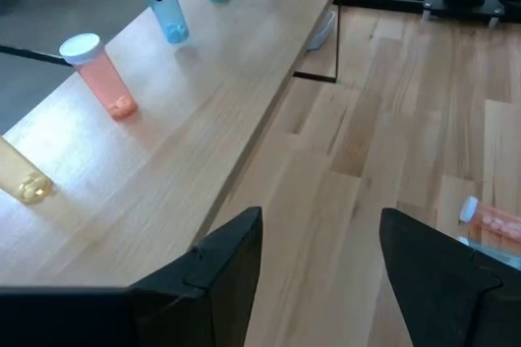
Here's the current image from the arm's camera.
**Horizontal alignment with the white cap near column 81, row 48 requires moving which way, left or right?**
left

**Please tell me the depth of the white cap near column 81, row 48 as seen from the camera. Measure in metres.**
0.218

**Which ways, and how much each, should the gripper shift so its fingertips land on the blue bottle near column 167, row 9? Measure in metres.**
left 0.125, up 0.087, forward 0.221

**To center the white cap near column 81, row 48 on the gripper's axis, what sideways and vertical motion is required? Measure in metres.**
left 0.154, up 0.055

